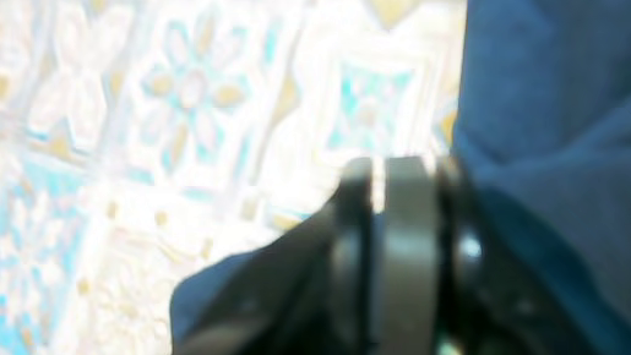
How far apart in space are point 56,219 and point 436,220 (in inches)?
10.07

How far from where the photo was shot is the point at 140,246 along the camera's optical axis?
26.6cm

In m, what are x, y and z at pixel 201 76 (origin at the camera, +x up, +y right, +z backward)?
(0.038, -0.042, -0.268)

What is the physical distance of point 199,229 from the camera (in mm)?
244

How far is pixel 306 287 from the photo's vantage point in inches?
3.51

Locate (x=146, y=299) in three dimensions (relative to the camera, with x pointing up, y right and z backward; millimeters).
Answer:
(-46, -62, -255)

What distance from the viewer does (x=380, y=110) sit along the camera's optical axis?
0.201m

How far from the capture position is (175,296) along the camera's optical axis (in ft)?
0.777

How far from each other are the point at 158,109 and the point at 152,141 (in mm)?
13

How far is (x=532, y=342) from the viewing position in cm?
7.4

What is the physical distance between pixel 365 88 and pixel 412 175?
109mm

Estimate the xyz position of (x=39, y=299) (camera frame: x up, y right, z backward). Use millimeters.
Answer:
(-55, -120, -307)

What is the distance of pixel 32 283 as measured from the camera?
31.6 centimetres

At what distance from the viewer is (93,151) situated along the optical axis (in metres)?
0.308

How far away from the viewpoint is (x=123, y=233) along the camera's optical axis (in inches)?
10.86

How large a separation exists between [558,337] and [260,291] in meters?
0.038

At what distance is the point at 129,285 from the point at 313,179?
0.097 meters
